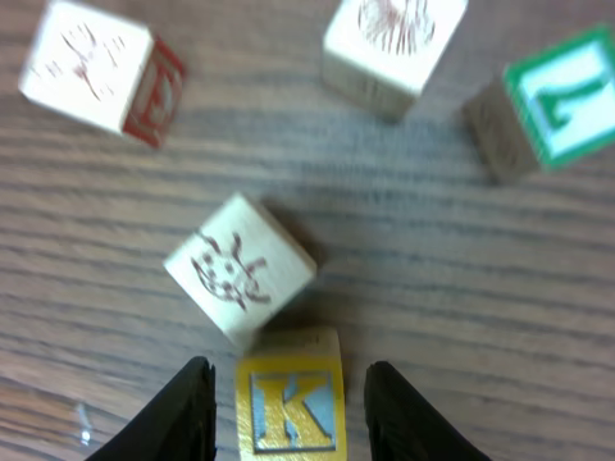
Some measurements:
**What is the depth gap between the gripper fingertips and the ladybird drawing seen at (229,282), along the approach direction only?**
roughly 2.5 cm

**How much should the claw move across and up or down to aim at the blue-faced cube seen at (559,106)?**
right by 6.7 cm / up by 5.5 cm

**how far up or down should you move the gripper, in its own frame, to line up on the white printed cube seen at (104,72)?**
up by 6.3 cm

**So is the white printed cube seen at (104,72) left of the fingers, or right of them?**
left

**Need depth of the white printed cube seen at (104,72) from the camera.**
roughly 11.5 cm

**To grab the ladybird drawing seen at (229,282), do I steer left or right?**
left

